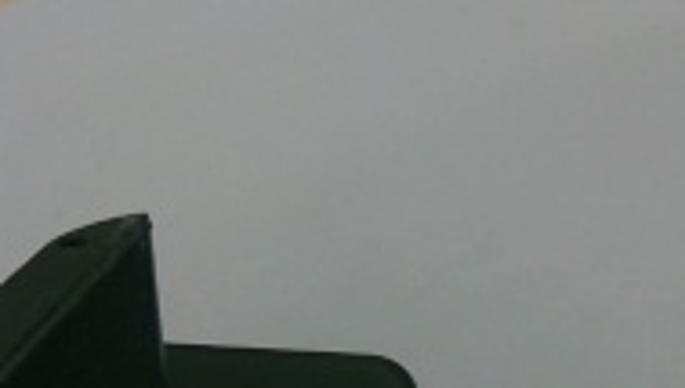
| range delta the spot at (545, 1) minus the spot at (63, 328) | 0.287 m. |
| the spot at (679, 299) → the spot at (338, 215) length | 0.107 m. |
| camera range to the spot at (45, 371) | 0.066 m. |
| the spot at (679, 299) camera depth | 0.221 m. |
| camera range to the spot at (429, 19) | 0.349 m. |
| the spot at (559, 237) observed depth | 0.243 m. |
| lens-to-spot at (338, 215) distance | 0.257 m. |
